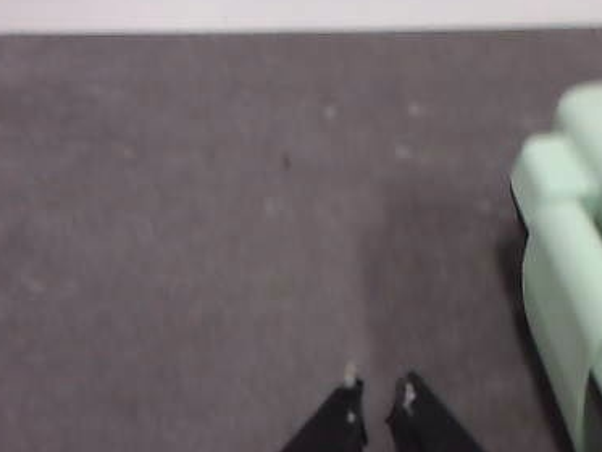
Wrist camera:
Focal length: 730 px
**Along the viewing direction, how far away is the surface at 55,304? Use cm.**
35.4 cm

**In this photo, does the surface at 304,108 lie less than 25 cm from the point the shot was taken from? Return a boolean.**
False

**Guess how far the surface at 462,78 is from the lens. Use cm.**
58.1 cm

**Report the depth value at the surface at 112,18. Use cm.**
68.9 cm

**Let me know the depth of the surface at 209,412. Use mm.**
289 mm

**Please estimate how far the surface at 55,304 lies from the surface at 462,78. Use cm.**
36.6 cm

